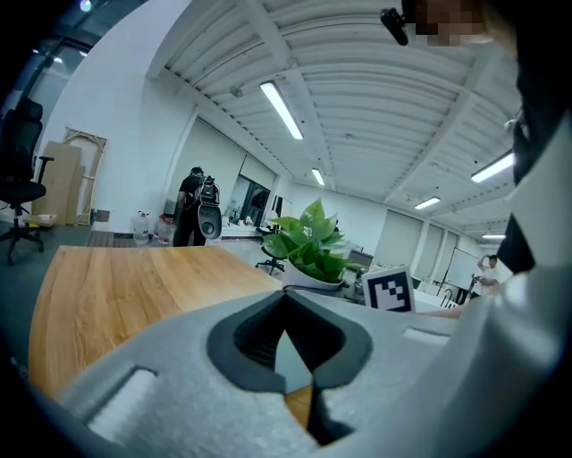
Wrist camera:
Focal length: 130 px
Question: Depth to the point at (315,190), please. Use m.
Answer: Around 5.00 metres.

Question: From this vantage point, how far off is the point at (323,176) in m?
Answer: Around 4.10 metres.

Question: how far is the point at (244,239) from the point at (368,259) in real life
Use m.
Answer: Around 4.29 metres.

